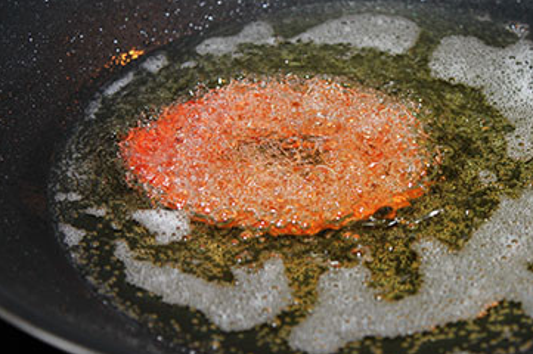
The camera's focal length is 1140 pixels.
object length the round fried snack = 0.08 meters.
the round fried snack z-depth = 0.31 meters.
